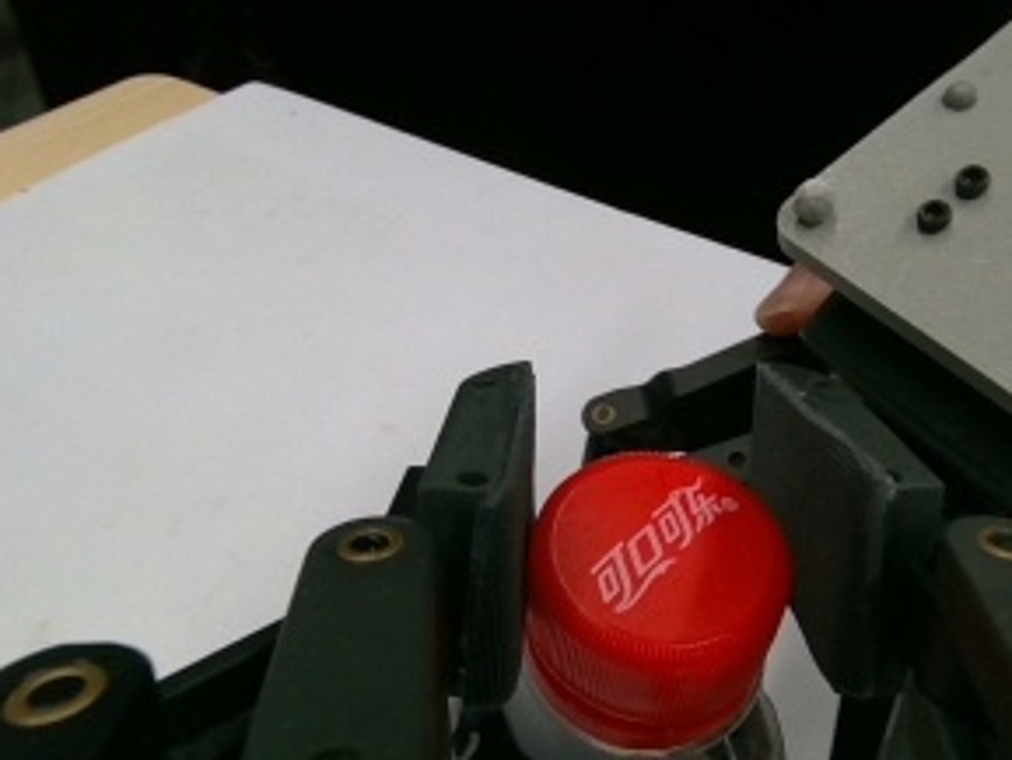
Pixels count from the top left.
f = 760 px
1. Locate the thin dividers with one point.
thin dividers not visible
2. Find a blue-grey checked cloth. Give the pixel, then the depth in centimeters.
blue-grey checked cloth not found
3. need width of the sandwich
not in the image
